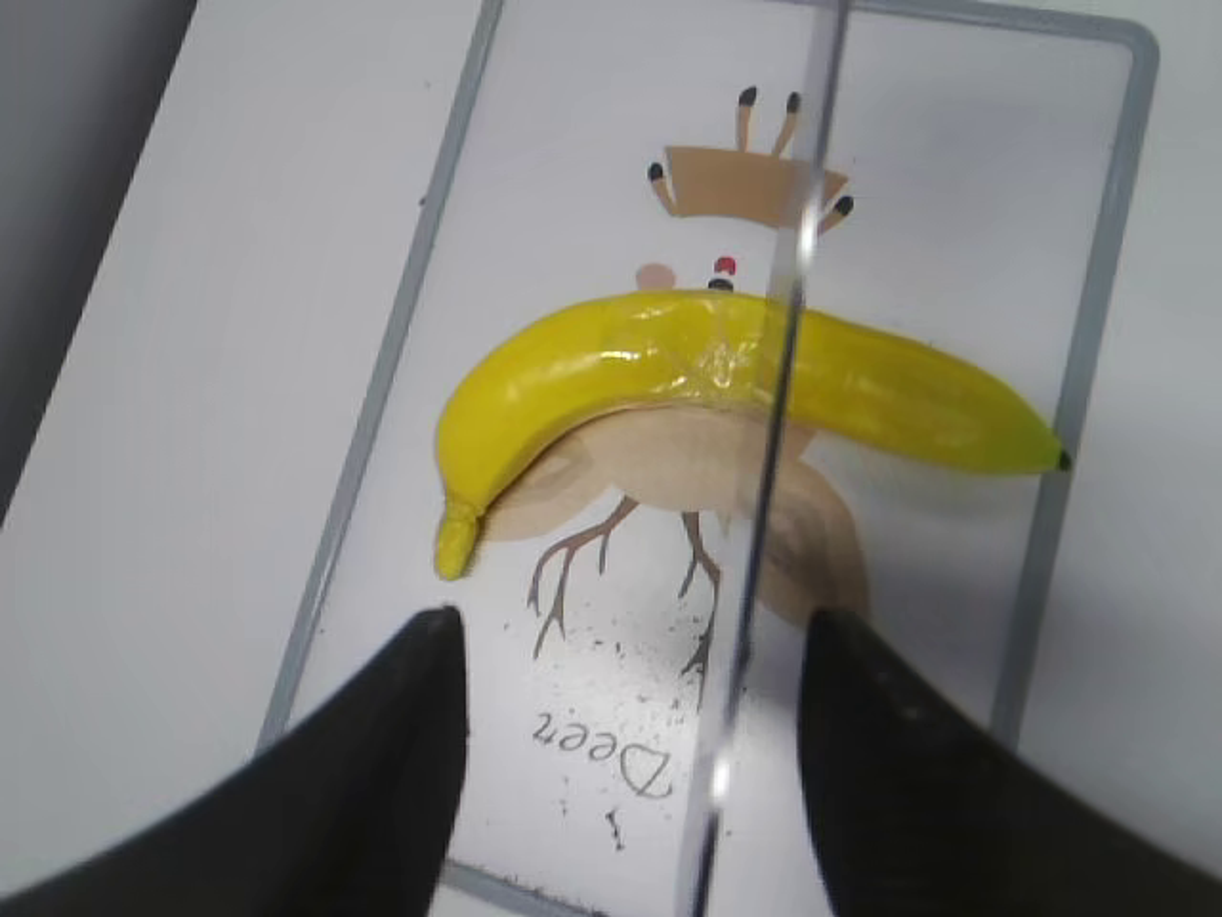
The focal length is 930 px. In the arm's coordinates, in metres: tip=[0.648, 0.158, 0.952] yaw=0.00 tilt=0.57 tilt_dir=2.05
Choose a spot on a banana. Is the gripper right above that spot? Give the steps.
Banana: at (642, 348)
Where the gripper would land: (780, 617)
Error right in the image ≈ -0.036 m
Error up in the image ≈ 0.078 m
Image right, in the arm's axes = (cos(yaw), sin(yaw)) = (cos(0.00), sin(0.00)) = (1.000, 0.000)
Image up, in the arm's axes = (-sin(yaw), cos(yaw)) = (0.000, 1.000)
Move = error right * image right + error up * image up = -0.036 * (1.000, 0.000) + 0.078 * (0.000, 1.000) = (-0.036, 0.078) m
New position = tip + move = (0.648, 0.158) + (-0.036, 0.078) = (0.612, 0.236) m
Length of the move = sqrt((-0.036)^2 + 0.078^2) = 0.086 m
Lined up (within 0.02 m)? 0.086 >= 0.02, so no
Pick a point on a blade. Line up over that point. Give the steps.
Blade: at (795, 243)
Where the gripper would land: (780, 617)
Error right in the image ≈ 0.006 m
Error up in the image ≈ 0.115 m
Image right, in the arm's axes = (cos(yaw), sin(yaw)) = (cos(0.00), sin(0.00)) = (1.000, 0.000)
Image up, in the arm's axes = (-sin(yaw), cos(yaw)) = (0.000, 1.000)
Move = error right * image right + error up * image up = 0.006 * (1.000, 0.000) + 0.115 * (0.000, 1.000) = (0.006, 0.115) m
New position = tip + move = (0.648, 0.158) + (0.006, 0.115) = (0.654, 0.273) m
Length of the move = sqrt(0.006^2 + 0.115^2) = 0.115 m
Lined up before moving (within 0.02 m)? 0.115 >= 0.02, so no
